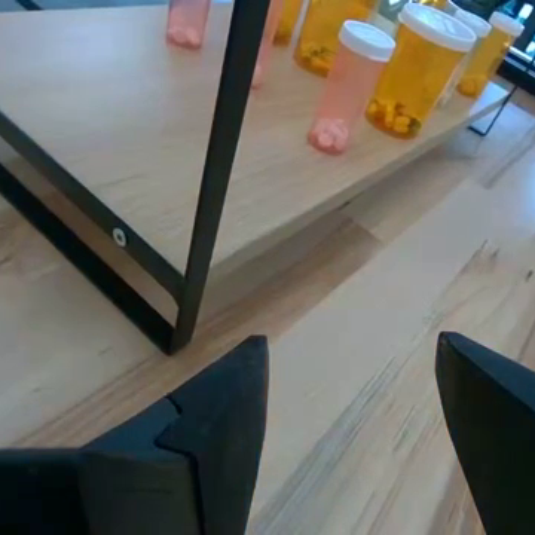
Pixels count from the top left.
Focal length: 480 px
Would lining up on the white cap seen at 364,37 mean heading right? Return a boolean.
true
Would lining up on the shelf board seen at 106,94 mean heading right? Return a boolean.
false
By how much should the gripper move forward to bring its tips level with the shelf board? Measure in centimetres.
Approx. 14.8 cm.
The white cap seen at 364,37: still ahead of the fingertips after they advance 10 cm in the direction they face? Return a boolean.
true
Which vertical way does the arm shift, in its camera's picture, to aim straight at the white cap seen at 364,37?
Nudge it up.
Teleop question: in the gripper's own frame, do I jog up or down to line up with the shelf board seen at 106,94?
It's up in the gripper's frame.
